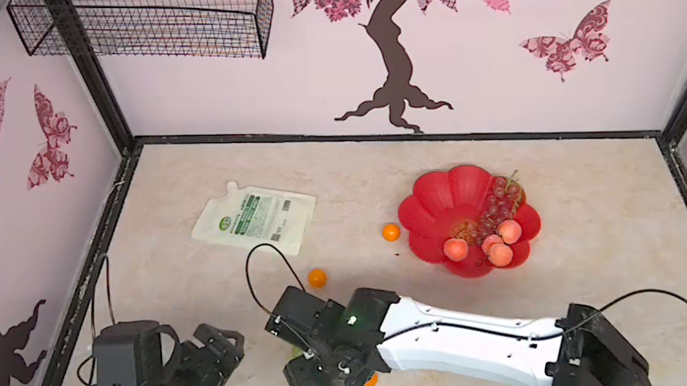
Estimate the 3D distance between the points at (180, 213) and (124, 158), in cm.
25.0
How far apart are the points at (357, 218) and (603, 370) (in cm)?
61.7
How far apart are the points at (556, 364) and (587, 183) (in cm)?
74.6
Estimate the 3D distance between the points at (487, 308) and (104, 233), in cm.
75.6
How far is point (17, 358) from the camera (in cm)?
91.0
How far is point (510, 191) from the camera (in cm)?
106.1
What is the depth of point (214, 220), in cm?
109.0
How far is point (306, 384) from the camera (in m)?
0.733
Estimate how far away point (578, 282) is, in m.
1.025
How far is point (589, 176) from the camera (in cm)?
117.5
